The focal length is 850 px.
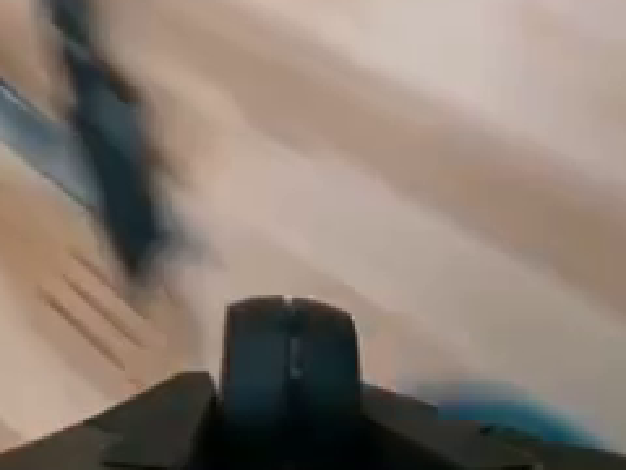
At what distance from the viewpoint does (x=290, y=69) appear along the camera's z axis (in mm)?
366

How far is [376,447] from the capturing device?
87 mm

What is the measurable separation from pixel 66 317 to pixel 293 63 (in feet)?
0.499

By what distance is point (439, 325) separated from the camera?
13.73 inches

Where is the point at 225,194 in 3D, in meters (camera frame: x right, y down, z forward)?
(-0.039, -0.017, 0.368)

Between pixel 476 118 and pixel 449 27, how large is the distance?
39mm

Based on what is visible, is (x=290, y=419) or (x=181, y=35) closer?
(x=290, y=419)

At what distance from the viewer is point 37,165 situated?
385 mm

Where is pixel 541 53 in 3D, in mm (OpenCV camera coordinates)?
(87, -70, 348)

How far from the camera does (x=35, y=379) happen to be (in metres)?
0.379

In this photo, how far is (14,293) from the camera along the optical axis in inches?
15.09

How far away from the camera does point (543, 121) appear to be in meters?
0.346

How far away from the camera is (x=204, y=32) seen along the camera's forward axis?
1.227 ft

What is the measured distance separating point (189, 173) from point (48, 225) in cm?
7.3

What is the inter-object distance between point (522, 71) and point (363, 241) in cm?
9.0

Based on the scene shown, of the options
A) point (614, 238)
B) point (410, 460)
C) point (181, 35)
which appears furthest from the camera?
point (181, 35)

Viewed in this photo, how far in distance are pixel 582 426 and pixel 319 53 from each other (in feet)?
0.596

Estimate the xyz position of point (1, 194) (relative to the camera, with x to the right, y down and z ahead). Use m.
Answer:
(-0.148, -0.019, 0.388)

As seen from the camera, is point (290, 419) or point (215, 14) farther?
point (215, 14)

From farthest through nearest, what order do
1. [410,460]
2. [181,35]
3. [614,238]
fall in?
[181,35], [614,238], [410,460]

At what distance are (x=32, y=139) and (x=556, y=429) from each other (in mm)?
258

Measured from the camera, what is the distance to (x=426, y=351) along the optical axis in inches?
13.75
